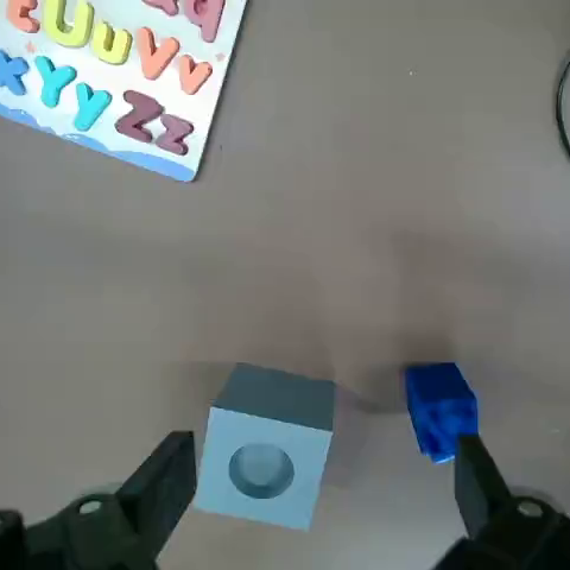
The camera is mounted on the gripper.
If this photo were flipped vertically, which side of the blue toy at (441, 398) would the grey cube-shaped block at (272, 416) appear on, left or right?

Left

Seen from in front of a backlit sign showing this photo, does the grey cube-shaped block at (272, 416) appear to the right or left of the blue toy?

Left

